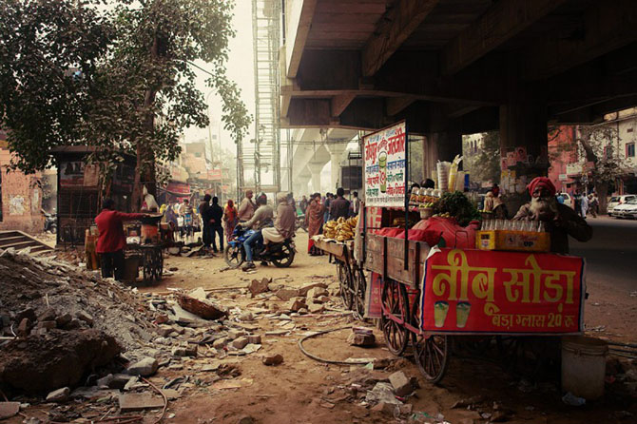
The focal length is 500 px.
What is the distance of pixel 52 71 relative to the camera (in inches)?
484

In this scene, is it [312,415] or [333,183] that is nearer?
[312,415]

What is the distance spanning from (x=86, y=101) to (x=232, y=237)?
5437 millimetres

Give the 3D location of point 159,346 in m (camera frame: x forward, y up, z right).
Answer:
(5.98, -1.62, -1.92)

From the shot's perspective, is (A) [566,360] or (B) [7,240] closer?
(A) [566,360]

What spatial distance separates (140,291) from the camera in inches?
404

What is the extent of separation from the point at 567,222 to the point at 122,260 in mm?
8665

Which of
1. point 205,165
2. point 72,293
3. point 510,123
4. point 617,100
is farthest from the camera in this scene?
point 205,165

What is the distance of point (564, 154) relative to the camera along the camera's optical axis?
48.9 meters

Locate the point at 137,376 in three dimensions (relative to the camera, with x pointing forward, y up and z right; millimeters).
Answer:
(4957, -1648, -1810)

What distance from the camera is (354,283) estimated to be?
7875 millimetres

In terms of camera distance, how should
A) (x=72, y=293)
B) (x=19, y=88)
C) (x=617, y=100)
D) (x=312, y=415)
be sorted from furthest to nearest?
1. (x=617, y=100)
2. (x=19, y=88)
3. (x=72, y=293)
4. (x=312, y=415)

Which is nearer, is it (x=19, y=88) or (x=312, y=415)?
(x=312, y=415)

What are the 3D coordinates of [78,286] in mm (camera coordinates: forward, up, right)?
(6754, -1016, -3268)

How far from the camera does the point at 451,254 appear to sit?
13.6 feet

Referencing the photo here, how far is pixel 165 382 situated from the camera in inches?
194

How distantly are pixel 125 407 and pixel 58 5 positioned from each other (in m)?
11.5

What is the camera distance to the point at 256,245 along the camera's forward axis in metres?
13.2

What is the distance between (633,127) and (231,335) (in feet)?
143

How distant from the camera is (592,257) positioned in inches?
508

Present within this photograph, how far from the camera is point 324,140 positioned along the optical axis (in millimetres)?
42938

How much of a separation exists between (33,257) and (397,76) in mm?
10450

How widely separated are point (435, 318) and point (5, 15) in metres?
12.5
